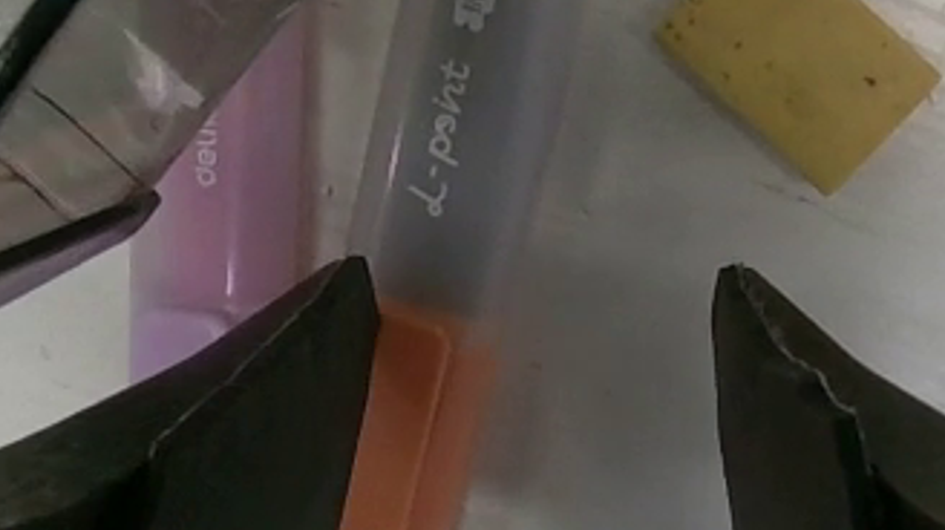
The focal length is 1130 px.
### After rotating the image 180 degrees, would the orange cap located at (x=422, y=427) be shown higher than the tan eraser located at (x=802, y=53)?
yes

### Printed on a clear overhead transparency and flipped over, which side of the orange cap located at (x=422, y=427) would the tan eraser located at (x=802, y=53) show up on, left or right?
left

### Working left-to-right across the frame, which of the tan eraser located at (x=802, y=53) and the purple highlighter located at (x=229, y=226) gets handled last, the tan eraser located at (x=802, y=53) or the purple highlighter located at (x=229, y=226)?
the tan eraser

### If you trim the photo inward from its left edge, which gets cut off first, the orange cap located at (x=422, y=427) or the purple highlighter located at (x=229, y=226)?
the purple highlighter

